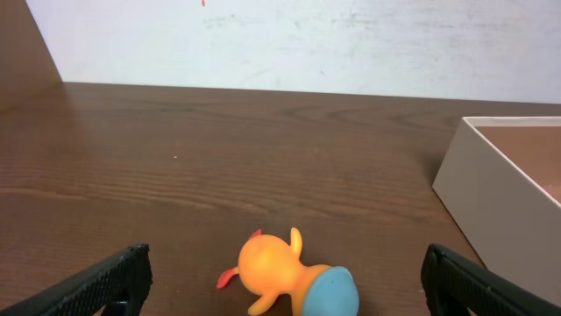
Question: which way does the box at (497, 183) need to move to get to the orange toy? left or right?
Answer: left

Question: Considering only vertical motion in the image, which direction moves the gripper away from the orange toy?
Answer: up

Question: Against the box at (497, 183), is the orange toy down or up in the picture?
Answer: down

